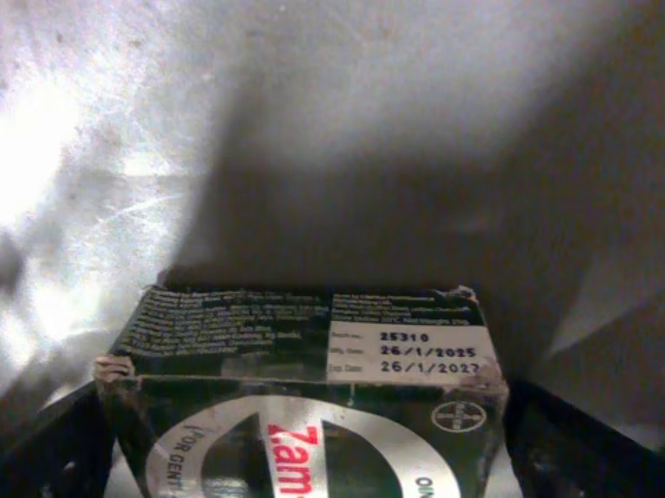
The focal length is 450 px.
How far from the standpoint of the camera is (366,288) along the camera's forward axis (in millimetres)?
84

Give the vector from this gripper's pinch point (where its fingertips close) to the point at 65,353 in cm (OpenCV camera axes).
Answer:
(-5.4, -1.0, 0.3)

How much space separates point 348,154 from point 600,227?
0.141 ft

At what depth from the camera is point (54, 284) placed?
0.089 meters

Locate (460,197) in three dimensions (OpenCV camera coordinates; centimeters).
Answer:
(2.1, -0.8, 7.5)

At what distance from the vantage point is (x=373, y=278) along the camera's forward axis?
0.083 m

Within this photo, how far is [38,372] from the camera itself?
0.332ft

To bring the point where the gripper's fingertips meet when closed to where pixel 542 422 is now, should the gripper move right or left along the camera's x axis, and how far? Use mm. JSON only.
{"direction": "right", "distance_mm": 44}

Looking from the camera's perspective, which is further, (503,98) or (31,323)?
(31,323)

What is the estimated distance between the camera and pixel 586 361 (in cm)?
9.0

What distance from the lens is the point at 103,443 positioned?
3.41 inches

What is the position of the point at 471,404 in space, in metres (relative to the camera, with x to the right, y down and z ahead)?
(0.020, 0.022, 0.065)

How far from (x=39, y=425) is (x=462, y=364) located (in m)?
0.068

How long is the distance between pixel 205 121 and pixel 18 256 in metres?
0.050

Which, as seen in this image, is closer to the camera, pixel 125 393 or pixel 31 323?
pixel 125 393

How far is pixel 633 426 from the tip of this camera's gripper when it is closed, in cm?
7.0

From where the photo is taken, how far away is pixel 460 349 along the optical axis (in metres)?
0.070

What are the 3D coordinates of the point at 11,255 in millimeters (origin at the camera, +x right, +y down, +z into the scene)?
(-64, 1, 85)

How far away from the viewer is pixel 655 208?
74 millimetres

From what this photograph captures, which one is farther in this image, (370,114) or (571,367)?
(571,367)

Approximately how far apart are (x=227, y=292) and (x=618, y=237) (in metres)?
0.068

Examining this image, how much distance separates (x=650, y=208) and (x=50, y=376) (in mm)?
126

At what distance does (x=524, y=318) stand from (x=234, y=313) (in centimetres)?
5.3

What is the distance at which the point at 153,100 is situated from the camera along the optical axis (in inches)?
2.72
